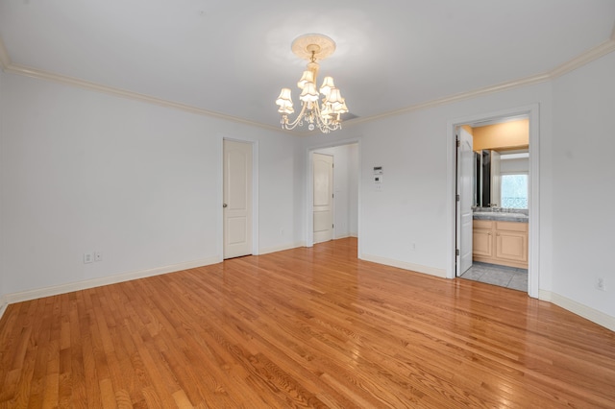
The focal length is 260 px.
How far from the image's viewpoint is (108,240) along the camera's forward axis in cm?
347

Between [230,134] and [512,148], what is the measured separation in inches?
202

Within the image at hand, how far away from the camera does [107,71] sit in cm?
297

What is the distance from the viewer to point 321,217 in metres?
6.59

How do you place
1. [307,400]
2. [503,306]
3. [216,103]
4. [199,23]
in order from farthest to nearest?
[216,103], [503,306], [199,23], [307,400]

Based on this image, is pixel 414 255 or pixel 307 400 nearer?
pixel 307 400

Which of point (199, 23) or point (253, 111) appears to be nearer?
point (199, 23)

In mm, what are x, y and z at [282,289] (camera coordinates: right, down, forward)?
(-326, 1087, 3354)

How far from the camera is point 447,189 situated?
3754 millimetres

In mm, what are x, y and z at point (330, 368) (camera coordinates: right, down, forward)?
(157, 1141, 1826)

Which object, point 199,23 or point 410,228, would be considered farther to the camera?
point 410,228

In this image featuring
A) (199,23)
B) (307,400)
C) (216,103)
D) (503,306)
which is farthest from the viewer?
(216,103)

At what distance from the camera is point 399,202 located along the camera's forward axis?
4289mm

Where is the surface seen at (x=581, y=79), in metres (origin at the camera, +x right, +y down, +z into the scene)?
(2.78, -1.27, 2.65)

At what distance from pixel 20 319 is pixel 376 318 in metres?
3.43

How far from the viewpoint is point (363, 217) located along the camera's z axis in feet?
15.7

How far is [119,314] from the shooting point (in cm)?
264

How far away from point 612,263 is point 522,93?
6.65 ft

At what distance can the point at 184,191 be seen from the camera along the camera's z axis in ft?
13.7

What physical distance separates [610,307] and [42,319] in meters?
5.31

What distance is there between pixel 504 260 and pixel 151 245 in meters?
5.64

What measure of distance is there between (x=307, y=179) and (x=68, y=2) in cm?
447

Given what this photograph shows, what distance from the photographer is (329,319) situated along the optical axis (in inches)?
100
